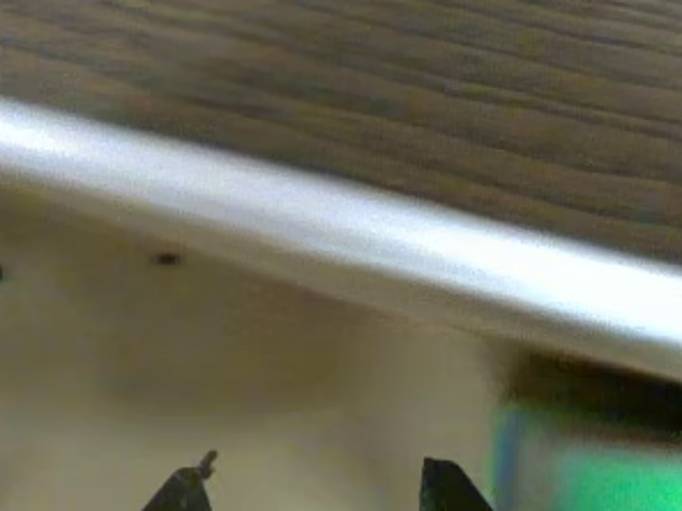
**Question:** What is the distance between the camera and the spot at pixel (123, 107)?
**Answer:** 0.151 metres

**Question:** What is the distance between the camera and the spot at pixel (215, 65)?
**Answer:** 0.150 metres

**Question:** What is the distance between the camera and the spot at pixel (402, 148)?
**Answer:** 0.146 metres

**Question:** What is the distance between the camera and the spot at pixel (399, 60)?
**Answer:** 0.148 metres

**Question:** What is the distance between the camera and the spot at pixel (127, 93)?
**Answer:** 0.151 metres

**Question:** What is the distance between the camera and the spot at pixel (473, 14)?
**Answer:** 0.148 metres

